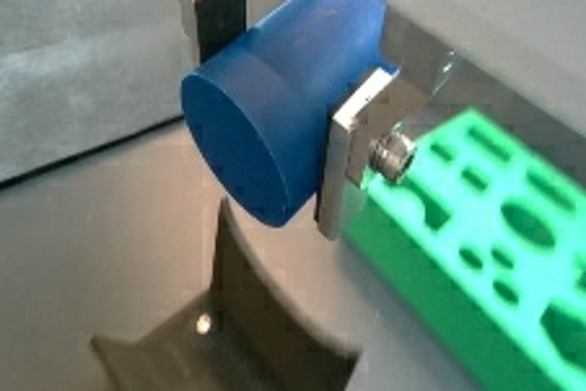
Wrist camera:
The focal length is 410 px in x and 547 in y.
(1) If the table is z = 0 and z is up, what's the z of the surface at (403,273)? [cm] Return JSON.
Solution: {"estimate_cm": 1.9}
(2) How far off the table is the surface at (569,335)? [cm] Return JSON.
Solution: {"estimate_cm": 3.4}
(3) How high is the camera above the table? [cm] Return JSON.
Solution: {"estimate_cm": 25.5}
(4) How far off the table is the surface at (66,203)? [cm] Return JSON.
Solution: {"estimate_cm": 0.0}
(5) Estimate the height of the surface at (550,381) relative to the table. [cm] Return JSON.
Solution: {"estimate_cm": 4.5}
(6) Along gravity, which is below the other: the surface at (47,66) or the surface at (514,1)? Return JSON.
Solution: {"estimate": "surface at (47,66)"}
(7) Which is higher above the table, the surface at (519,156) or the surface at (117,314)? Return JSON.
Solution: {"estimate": "surface at (519,156)"}
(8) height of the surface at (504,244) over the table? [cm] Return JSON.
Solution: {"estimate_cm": 4.9}
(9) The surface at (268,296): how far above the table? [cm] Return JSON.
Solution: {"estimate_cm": 5.2}
